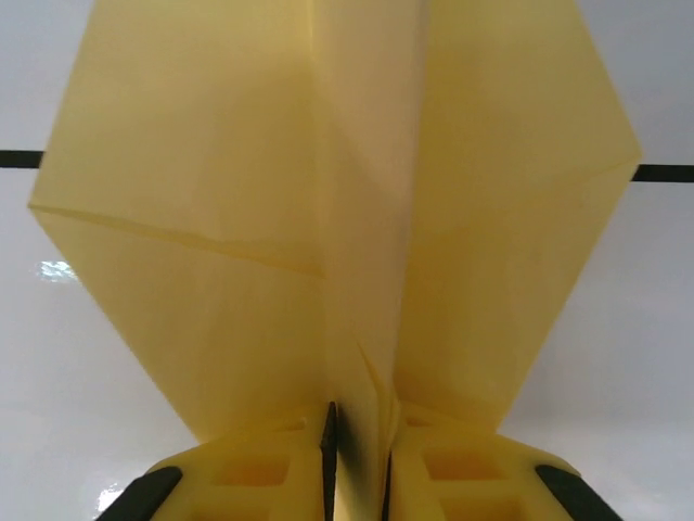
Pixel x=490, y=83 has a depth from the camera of 93 mm.
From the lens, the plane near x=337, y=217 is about 93 mm away.
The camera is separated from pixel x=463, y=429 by 73 mm.
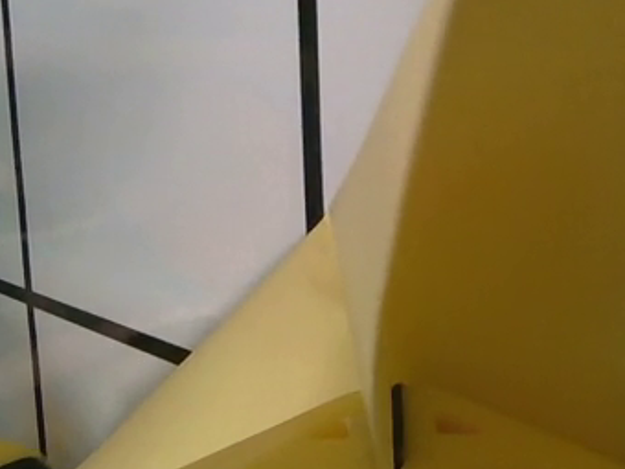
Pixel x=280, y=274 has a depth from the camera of 108 mm.
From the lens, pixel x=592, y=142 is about 72 mm away.
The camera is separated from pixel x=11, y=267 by 190 mm.
